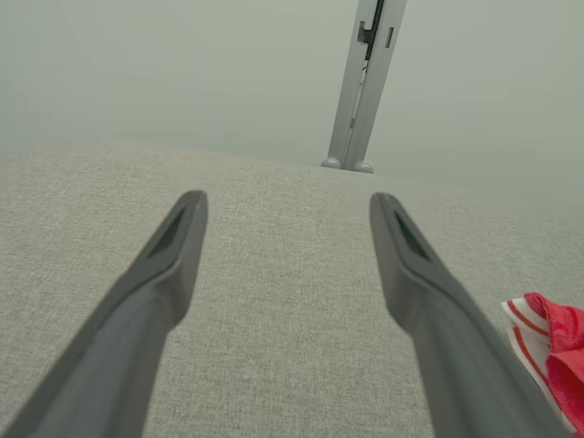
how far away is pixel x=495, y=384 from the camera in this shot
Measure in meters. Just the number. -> 0.064
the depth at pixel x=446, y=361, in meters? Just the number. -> 0.070
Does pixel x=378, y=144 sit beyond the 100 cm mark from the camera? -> nope
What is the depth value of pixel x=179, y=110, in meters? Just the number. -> 0.767
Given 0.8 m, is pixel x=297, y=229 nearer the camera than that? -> yep
